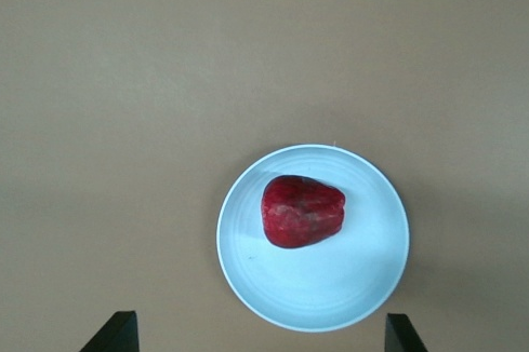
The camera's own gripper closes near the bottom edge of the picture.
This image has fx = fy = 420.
Q1. How far forward must the end effector still travel before its fingertips come level with the pale blue plate at (x=321, y=287), in centimeters?
A1. I'd say 28.5 centimetres.

Q2. How far forward must the end effector still travel before its fingertips come level with the dark red apple at (x=302, y=210), in centimeters?
A2. I'd say 20.0 centimetres.

Q3. Is the arm lined up on the pale blue plate at (x=321, y=287), give or take 4 centimetres?
A3. no

Q4. Should the TCP slide left or right to align with the dark red apple at (x=302, y=210)?
A4. The answer is right.

Q5. State the up/down offset of the dark red apple at (x=302, y=210) from the gripper's pointing line in the tool frame. I need it in centimeters.
A5. Move 1.9 centimetres up.

